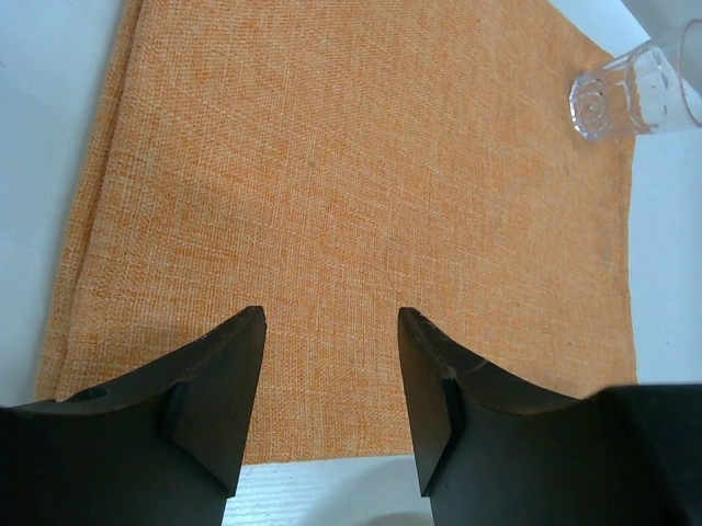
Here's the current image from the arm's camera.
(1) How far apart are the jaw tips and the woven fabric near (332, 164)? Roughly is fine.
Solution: 4 in
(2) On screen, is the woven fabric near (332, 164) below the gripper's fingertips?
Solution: no
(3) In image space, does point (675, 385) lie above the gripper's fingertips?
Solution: no
